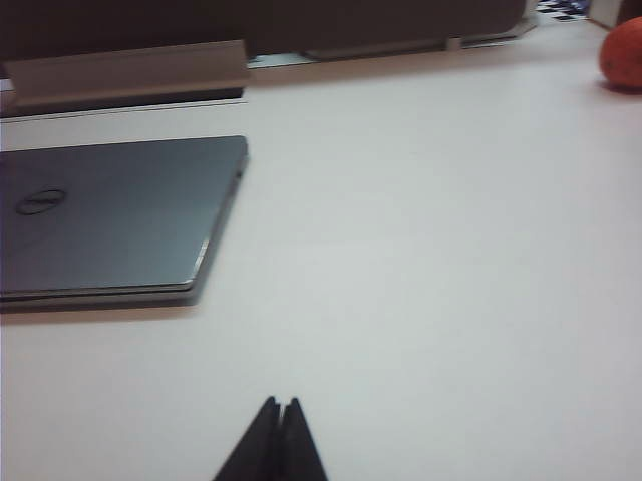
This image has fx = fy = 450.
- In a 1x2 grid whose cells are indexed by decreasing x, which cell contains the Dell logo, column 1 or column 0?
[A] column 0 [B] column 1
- [B]
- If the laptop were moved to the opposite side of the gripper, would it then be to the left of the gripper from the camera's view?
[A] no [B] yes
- [A]
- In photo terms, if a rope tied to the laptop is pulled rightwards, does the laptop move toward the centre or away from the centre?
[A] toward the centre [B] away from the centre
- [A]
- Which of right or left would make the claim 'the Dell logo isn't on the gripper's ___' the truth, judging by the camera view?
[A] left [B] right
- [B]
